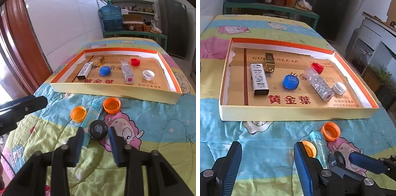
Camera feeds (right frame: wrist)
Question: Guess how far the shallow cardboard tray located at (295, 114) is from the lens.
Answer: Somewhere near 20.8 centimetres.

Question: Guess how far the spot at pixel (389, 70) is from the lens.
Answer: Somewhere near 145.5 centimetres.

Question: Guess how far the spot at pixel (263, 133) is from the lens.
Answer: Somewhere near 18.8 centimetres.

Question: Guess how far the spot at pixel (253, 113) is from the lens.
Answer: Somewhere near 18.5 centimetres.

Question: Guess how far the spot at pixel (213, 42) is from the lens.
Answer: Somewhere near 33.1 centimetres.

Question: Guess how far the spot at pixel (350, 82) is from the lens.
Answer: Somewhere near 36.2 centimetres.

